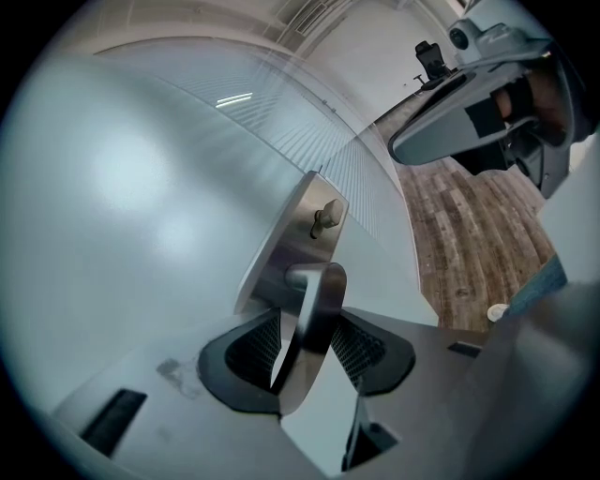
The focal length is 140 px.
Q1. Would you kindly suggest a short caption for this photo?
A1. Gripper closing around a metal lever handle

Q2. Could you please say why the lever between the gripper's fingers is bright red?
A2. It isn't red; it's silver-coloured.

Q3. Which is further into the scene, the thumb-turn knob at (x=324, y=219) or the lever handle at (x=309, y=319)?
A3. It would be the thumb-turn knob.

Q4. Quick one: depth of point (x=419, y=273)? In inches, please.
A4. About 34.0in.

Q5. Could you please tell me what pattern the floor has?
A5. Brown wood-grain planks

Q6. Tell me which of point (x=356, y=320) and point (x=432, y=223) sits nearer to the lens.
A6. Point (x=356, y=320).

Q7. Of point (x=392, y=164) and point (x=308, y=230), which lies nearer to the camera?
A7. Point (x=308, y=230) is closer.

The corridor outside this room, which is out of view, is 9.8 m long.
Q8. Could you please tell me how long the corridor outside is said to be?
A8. 9.8 m

